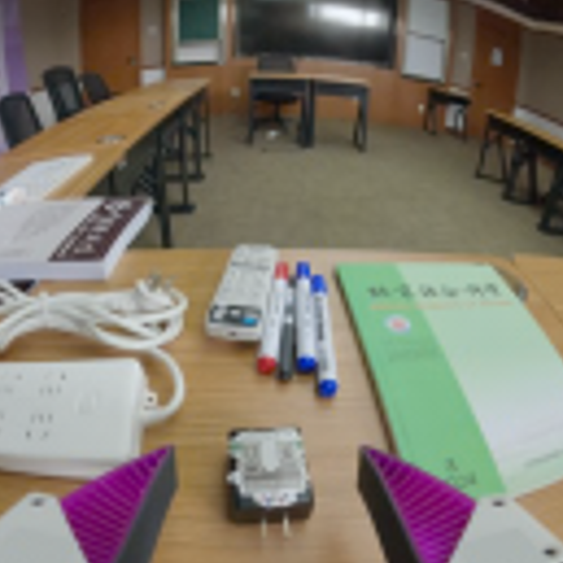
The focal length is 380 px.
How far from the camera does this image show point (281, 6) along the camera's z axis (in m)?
4.225

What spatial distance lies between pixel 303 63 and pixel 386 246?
3.967 metres

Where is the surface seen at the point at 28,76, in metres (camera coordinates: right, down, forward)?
(-3.130, -2.668, 3.445)

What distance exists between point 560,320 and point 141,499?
0.470 meters

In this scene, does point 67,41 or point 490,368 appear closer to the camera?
point 490,368

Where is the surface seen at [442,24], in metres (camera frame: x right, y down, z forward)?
(2.469, -3.980, 4.405)

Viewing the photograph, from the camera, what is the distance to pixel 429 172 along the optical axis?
11.203 feet

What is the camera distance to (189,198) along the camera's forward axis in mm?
2513

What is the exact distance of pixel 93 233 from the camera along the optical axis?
1.411ft

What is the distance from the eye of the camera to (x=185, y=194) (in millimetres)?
2303

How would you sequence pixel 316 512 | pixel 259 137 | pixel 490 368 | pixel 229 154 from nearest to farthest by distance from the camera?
pixel 316 512 < pixel 490 368 < pixel 229 154 < pixel 259 137

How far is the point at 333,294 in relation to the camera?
1.264ft

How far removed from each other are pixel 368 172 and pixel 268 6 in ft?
10.331

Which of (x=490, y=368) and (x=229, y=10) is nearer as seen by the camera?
(x=490, y=368)

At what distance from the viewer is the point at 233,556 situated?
17.3 cm

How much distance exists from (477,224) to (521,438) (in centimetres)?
262.7

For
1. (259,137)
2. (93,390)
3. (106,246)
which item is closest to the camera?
(93,390)

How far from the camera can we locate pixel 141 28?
14.043 feet

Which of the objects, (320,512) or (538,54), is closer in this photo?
(320,512)

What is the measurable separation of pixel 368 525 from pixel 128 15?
19.816 ft

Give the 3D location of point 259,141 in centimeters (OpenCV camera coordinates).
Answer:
(-22.1, -147.4, 383.6)

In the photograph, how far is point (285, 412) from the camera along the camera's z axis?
0.264 m

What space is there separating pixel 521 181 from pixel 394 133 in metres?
1.927
